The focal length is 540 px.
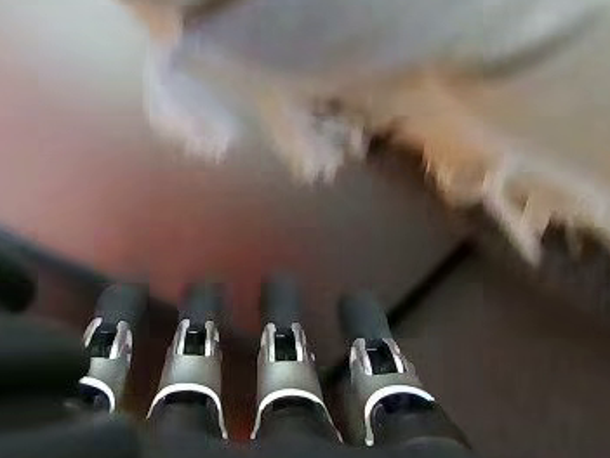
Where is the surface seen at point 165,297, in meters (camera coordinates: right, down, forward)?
(-0.265, 0.129, 1.017)

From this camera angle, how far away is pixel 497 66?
0.225 meters

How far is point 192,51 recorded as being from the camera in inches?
9.44

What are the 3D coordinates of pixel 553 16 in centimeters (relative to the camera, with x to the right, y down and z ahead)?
(8.9, -7.9, 21.0)

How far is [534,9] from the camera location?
0.686 feet

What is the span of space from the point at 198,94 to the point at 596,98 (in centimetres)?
17.2

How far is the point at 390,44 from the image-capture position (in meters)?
0.222

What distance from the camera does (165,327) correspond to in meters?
0.984

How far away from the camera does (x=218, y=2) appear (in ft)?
0.693

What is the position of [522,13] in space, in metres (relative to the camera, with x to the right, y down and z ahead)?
(0.079, -0.081, 0.210)

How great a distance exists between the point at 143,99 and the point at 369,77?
2.166ft

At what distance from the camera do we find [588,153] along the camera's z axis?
27.0cm

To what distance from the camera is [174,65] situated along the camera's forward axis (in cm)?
24.9

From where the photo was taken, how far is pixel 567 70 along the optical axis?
0.750 ft

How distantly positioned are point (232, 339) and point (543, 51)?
94.7 centimetres

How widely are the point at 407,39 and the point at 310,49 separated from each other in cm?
3.9
